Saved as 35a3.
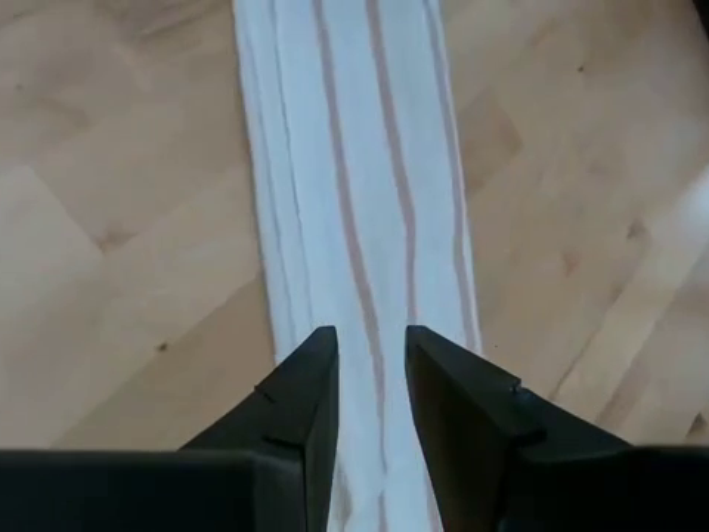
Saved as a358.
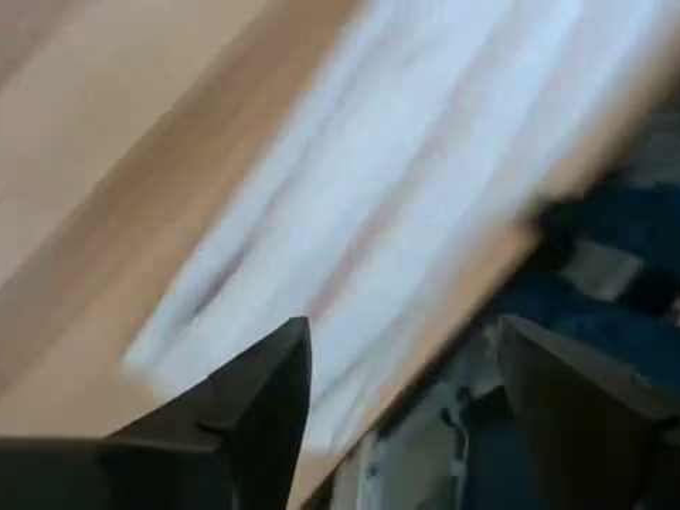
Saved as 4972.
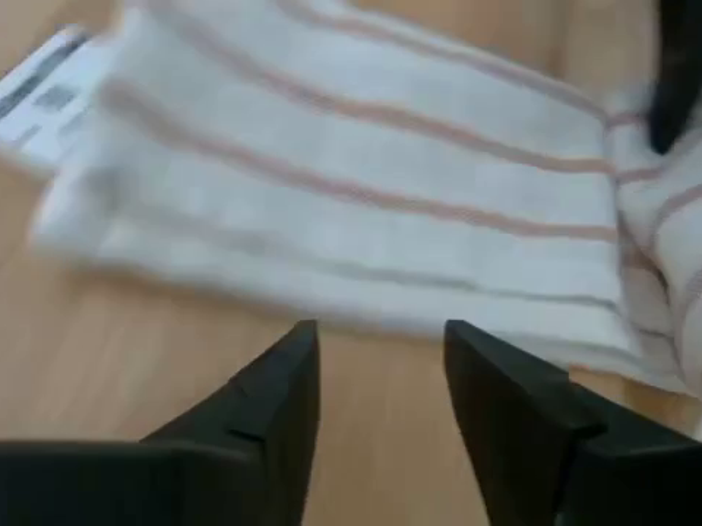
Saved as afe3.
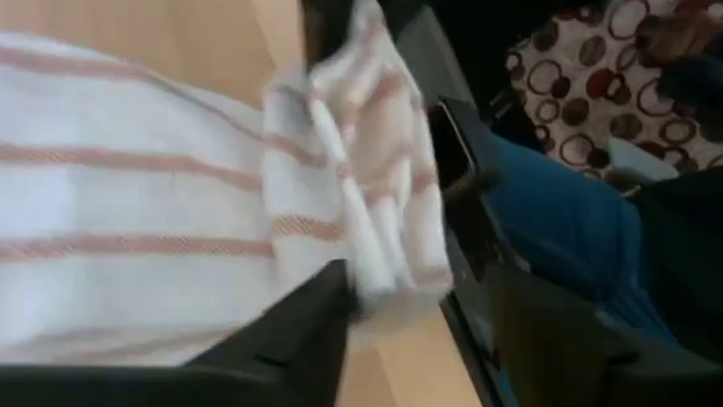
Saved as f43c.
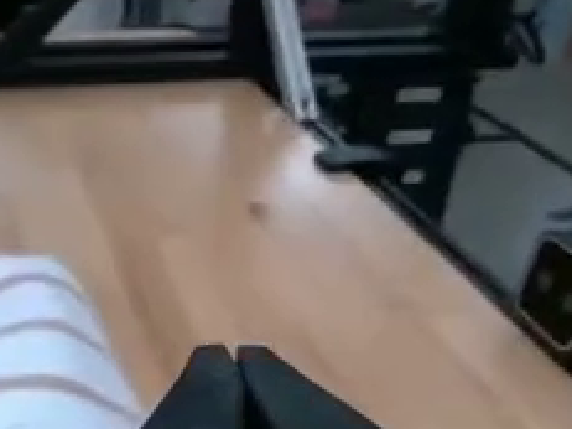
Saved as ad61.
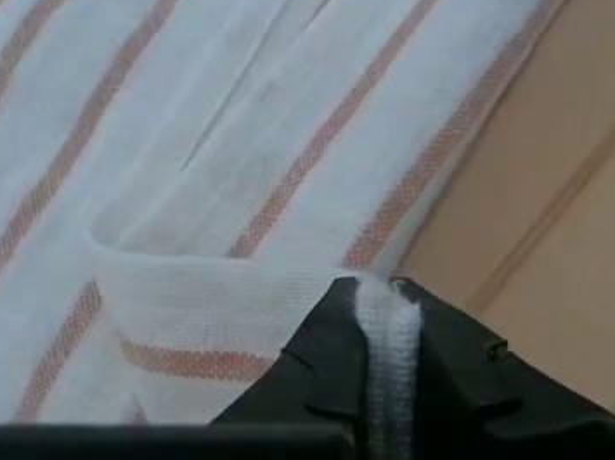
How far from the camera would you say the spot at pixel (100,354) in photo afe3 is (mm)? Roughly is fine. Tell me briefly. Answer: Approximately 126 mm.
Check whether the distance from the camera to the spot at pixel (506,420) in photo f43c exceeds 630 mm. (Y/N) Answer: N
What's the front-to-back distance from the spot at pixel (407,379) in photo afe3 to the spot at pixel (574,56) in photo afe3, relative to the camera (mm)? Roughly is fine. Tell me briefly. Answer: Around 1371 mm, I think.
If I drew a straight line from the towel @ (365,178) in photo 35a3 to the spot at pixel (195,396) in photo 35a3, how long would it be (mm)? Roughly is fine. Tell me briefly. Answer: My estimate is 140 mm.
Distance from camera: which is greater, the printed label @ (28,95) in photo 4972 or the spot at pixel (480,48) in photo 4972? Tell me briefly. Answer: It's the spot at pixel (480,48) in photo 4972.
